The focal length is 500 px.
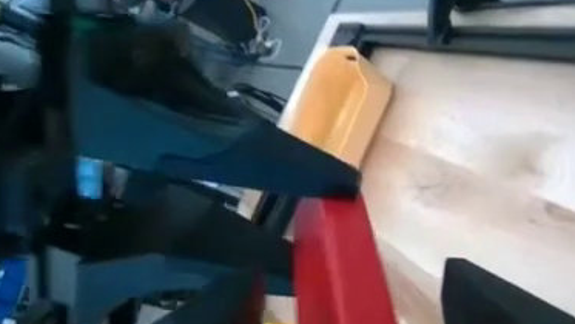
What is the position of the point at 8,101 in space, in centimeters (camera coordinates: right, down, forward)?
(-8.0, -1.7, 14.8)

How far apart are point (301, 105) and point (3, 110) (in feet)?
1.535

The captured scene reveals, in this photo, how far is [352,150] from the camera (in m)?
0.531

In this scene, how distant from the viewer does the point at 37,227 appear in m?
0.162

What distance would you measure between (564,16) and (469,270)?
1.145ft

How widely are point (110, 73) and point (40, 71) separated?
0.094 feet

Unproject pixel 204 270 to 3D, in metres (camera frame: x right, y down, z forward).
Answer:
(-0.027, 0.035, 0.160)

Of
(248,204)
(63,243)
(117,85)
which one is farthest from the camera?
(248,204)

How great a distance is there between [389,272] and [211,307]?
1.236 ft

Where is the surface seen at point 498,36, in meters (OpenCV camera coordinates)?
(0.178, -0.105, 0.421)

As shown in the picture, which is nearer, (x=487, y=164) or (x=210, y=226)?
(x=210, y=226)

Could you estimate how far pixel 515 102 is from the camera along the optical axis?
38.6 centimetres

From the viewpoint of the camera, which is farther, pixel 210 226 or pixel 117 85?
pixel 210 226

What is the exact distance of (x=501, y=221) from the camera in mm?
351

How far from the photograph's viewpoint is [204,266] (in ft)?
0.523

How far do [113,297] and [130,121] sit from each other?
0.061 metres

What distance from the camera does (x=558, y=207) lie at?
0.316 meters

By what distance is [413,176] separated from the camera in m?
0.457

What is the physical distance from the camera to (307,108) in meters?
0.605

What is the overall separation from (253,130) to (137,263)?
2.26 inches

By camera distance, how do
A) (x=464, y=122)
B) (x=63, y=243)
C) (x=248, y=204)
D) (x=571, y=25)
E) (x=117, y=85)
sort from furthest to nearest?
(x=248, y=204) → (x=464, y=122) → (x=571, y=25) → (x=63, y=243) → (x=117, y=85)

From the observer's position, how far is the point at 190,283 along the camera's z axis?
0.163 m

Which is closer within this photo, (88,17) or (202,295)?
(202,295)
